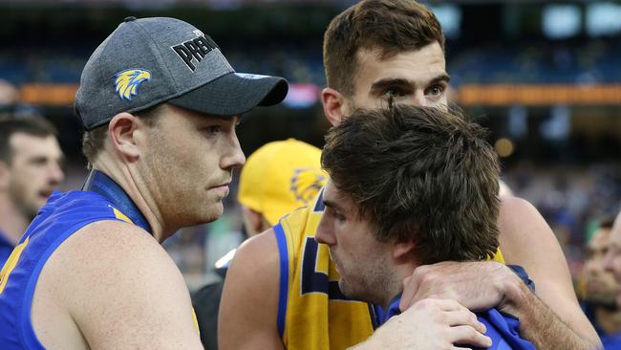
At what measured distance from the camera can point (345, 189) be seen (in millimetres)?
2395

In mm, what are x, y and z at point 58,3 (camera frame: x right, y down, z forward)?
(-8320, -5668, 29312)

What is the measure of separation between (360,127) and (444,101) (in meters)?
0.78

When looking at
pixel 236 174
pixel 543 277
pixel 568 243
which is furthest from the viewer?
pixel 236 174

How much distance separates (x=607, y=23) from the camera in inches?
1213

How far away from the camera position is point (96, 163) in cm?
244

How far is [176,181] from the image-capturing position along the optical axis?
94.0 inches

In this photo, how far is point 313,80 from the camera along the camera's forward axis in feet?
96.1

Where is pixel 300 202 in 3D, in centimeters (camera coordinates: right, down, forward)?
(-5, 13, 413)

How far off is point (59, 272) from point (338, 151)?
31.6 inches

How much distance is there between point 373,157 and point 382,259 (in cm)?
28

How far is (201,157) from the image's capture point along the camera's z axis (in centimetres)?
240

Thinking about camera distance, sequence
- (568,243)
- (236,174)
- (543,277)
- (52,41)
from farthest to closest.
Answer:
(52,41) > (236,174) > (568,243) > (543,277)

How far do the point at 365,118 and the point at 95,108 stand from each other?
2.39 ft

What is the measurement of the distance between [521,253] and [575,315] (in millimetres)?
268

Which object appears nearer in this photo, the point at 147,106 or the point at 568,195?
the point at 147,106

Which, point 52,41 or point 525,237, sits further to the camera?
point 52,41

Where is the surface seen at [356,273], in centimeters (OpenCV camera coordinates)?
(13, 27, 242)

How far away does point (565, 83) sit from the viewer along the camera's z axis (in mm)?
28531

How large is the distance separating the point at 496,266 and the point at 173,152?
90cm

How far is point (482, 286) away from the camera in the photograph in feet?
7.29

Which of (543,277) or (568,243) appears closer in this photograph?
(543,277)

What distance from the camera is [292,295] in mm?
2809
